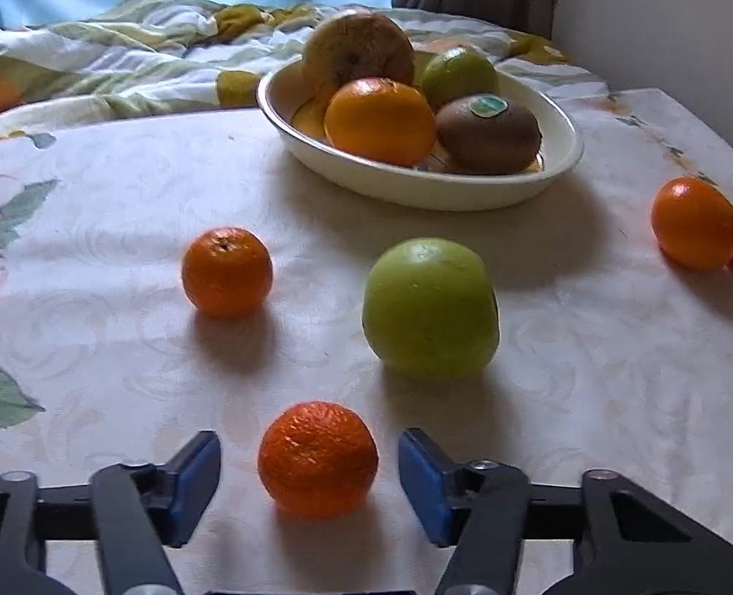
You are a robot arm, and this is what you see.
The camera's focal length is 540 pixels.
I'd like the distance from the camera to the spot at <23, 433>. 6.4 in
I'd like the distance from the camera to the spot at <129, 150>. 11.9 in
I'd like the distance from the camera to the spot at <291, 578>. 5.6 in
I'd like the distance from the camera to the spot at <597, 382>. 8.2 in
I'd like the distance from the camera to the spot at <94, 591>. 5.0 in
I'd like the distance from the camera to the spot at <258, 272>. 8.0 in
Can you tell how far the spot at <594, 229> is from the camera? 11.4 in
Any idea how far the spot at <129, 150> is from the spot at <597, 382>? 11.3 in
